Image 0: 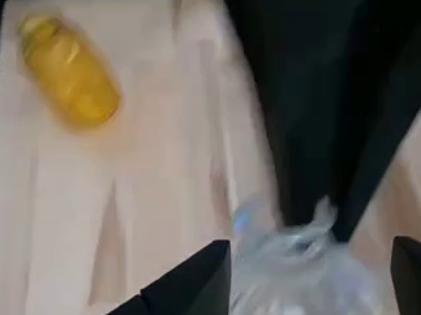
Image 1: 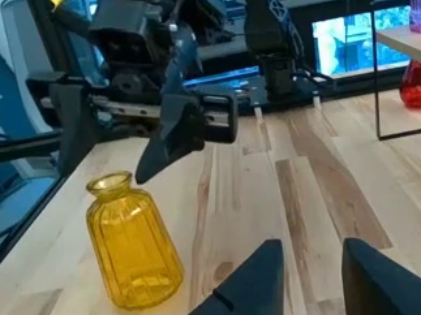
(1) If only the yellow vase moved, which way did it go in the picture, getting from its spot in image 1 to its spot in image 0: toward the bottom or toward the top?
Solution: toward the top
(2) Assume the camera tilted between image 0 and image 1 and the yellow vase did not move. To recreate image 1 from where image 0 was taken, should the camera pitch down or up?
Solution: up
